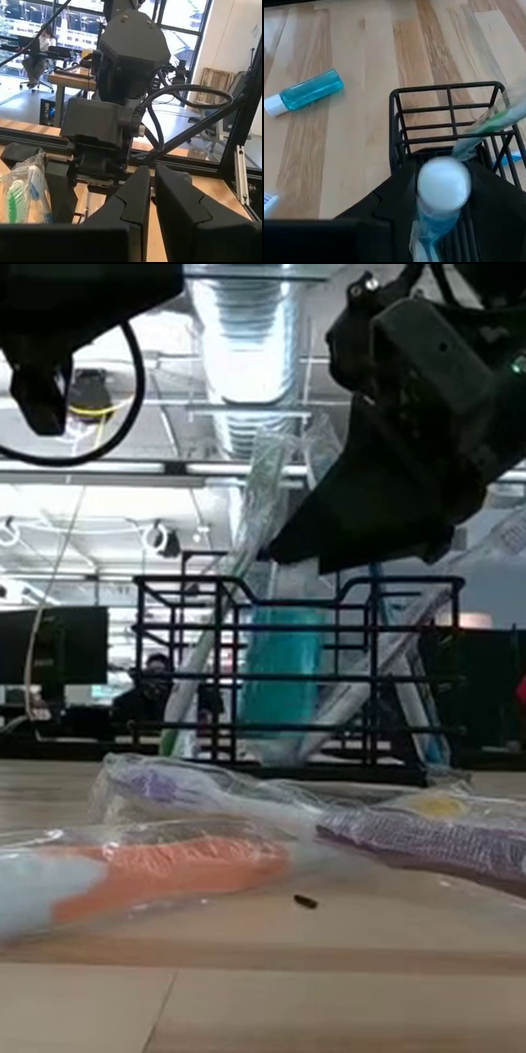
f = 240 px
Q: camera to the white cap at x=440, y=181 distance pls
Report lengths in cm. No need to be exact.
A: Around 9 cm
